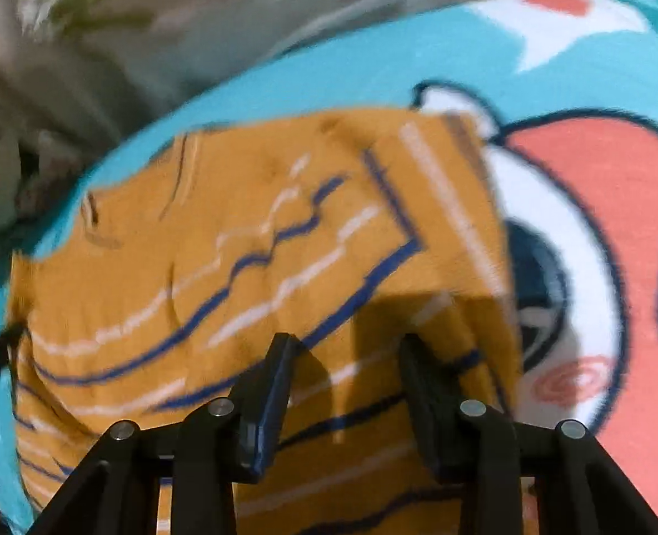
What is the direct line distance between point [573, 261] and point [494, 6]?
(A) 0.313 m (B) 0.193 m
B

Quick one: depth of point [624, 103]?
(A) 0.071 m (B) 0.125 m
B

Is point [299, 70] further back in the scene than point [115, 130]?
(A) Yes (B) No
B

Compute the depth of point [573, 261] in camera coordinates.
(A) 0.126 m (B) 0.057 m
A

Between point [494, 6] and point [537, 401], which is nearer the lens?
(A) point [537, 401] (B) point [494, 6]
A

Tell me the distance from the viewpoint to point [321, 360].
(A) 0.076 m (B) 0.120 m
B

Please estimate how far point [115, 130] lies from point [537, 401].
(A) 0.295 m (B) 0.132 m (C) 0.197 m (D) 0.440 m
D

